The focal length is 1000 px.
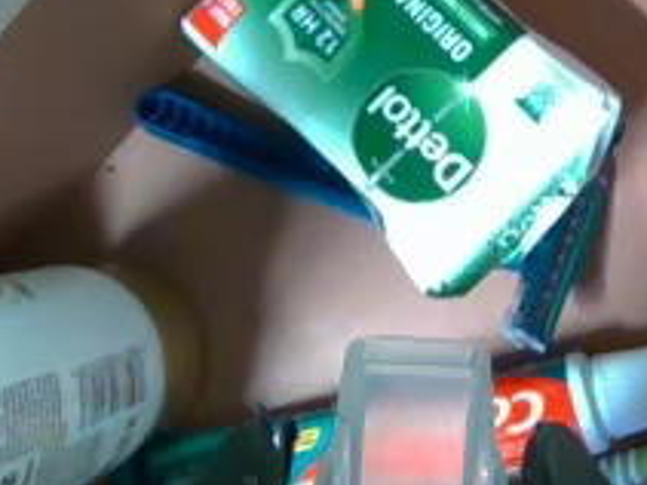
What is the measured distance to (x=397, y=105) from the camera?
0.665ft

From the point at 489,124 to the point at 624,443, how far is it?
86 mm

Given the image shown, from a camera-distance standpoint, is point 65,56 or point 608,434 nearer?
point 65,56

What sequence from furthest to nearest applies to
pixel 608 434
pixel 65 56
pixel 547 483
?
pixel 608 434 > pixel 65 56 > pixel 547 483

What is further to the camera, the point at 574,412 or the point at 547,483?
the point at 574,412

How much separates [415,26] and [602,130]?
0.044 metres

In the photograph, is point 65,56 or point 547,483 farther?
point 65,56

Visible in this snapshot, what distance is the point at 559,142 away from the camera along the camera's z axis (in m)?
0.196

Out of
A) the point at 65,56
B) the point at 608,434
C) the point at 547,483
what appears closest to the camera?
the point at 547,483

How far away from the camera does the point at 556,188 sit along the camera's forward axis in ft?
0.666

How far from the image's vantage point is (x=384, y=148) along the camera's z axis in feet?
0.669

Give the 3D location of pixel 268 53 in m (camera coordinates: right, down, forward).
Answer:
(-0.012, -0.041, 0.214)

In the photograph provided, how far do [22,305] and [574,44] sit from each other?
5.25 inches

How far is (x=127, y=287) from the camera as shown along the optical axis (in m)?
0.244

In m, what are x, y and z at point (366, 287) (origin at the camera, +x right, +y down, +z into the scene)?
(0.011, 0.010, 0.247)

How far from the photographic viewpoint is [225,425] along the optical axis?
26.3cm

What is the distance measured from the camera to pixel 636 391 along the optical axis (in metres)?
0.224

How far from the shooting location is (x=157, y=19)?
22.4 centimetres

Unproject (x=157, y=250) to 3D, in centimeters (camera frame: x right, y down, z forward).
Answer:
(-4.2, 0.1, 26.4)

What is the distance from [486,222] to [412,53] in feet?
0.124

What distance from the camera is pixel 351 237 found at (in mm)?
247

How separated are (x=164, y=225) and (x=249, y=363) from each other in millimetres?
42

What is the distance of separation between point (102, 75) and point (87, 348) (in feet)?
0.199
